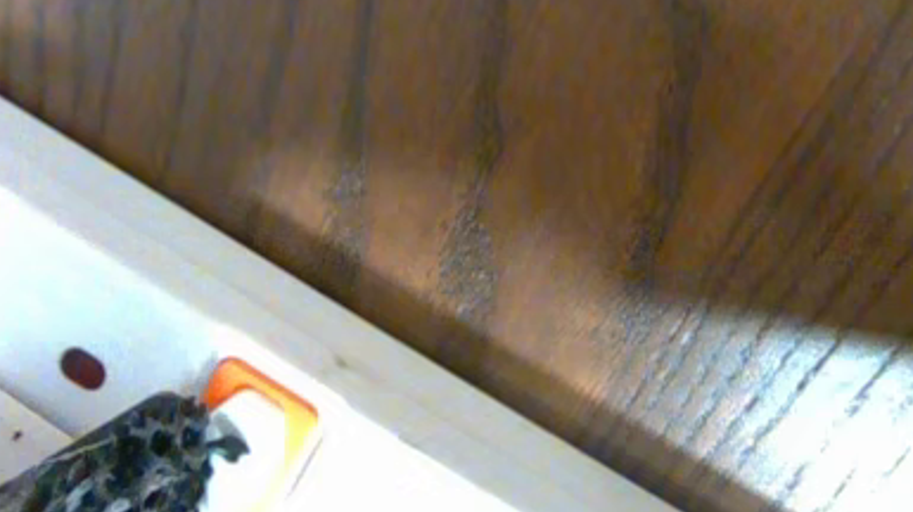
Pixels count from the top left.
<question>Figure out whether the power strip lies left or right of the hand.</question>
<answer>Left.</answer>
<question>i need the depth for the power strip
Round it.</question>
<answer>4 inches.</answer>
